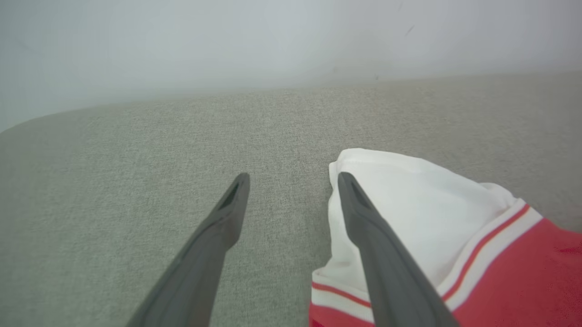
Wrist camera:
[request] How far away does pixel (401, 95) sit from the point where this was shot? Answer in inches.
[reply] 9.9 in
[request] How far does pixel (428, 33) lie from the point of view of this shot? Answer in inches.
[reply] 15.3 in
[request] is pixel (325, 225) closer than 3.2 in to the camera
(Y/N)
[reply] N
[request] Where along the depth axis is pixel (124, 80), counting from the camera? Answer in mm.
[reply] 360 mm
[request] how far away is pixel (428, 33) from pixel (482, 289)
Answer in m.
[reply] 0.433 m
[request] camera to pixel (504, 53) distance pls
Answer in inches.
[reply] 17.7 in
